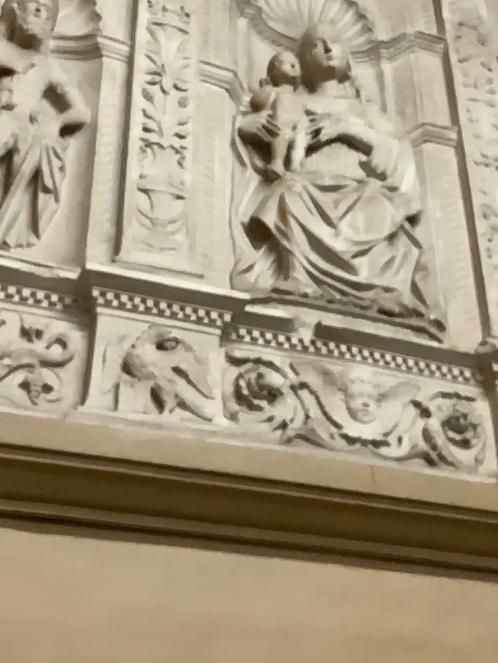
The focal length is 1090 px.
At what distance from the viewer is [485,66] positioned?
105 inches

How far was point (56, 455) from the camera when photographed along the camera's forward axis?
159 centimetres

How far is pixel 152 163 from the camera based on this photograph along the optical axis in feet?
6.89

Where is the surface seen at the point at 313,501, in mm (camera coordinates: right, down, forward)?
(101, 261, 1723)

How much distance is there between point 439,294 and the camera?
2.21 m

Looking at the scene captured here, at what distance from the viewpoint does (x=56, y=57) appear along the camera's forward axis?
7.15 ft

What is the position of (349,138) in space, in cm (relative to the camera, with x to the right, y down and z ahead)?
(22, -42, 235)

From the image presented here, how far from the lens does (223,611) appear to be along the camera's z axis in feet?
5.42

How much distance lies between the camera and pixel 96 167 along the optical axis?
2085mm

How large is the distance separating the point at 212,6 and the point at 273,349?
891 millimetres

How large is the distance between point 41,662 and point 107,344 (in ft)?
1.71

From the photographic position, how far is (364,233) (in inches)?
87.5

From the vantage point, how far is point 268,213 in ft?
7.10

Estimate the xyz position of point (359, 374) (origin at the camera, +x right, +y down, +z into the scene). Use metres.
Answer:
(0.20, 0.08, 2.00)
